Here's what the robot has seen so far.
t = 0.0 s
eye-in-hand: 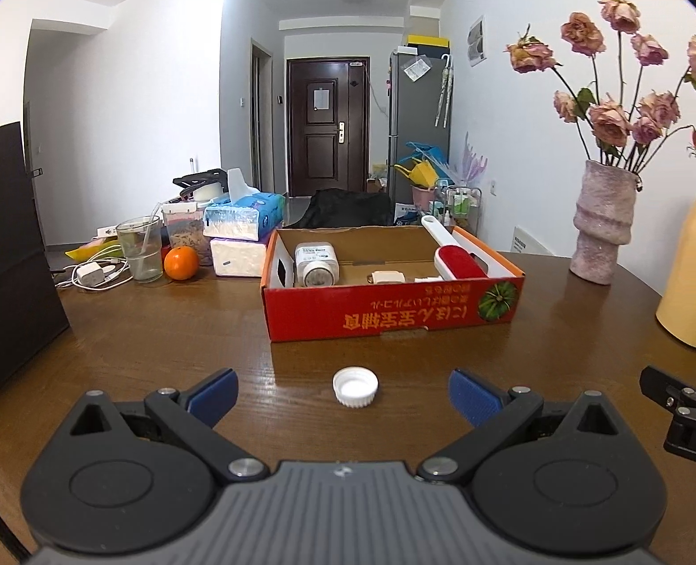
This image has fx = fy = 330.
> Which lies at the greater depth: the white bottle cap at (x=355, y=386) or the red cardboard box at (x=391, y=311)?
red cardboard box
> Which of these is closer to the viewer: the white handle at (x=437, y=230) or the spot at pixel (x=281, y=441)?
spot at pixel (x=281, y=441)
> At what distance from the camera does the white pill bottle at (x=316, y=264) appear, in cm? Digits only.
48.0
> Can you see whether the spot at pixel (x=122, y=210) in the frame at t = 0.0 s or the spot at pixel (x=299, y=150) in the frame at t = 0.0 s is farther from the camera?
spot at pixel (x=299, y=150) in the frame at t = 0.0 s
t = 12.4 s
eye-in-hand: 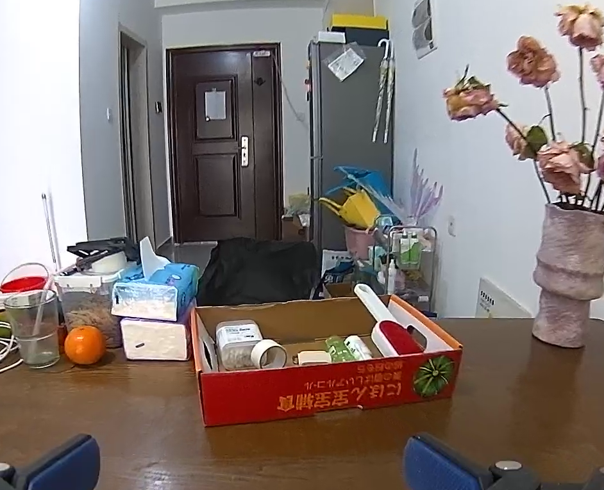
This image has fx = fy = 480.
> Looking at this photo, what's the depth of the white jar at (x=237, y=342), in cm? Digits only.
65.5
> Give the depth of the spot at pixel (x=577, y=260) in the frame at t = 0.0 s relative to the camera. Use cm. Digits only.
57.5
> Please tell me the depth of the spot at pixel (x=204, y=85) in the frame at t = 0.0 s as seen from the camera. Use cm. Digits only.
224.6
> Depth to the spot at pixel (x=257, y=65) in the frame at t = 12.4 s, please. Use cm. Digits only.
475.8
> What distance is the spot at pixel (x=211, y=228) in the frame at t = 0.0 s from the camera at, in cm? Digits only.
51.4
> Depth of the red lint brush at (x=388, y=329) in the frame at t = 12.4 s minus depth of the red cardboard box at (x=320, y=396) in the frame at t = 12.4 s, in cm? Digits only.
11.6
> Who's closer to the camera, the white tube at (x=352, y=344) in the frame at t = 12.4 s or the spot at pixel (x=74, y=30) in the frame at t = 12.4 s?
white tube at (x=352, y=344) in the frame at t = 12.4 s
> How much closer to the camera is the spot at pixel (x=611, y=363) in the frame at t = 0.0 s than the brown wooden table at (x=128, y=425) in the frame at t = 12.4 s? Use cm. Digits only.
18.6
